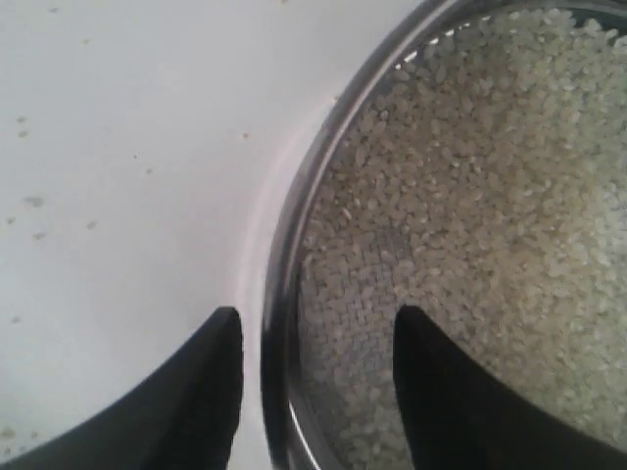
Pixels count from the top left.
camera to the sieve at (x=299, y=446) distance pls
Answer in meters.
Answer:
Approx. 0.143 meters
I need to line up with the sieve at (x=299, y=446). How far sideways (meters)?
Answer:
Left by 0.006 meters
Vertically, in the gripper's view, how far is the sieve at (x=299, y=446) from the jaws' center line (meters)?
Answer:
Down by 0.042 meters
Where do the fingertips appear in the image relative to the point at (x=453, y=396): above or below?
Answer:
Above
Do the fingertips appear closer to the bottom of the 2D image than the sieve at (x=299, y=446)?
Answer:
No
